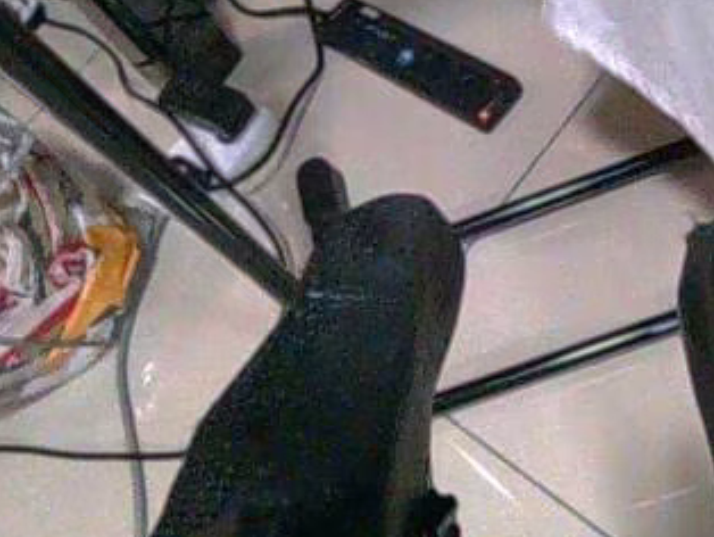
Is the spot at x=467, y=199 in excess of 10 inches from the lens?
yes
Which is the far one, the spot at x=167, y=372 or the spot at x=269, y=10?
the spot at x=269, y=10
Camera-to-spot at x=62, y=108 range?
18.5 inches
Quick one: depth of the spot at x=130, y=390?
35.0 inches
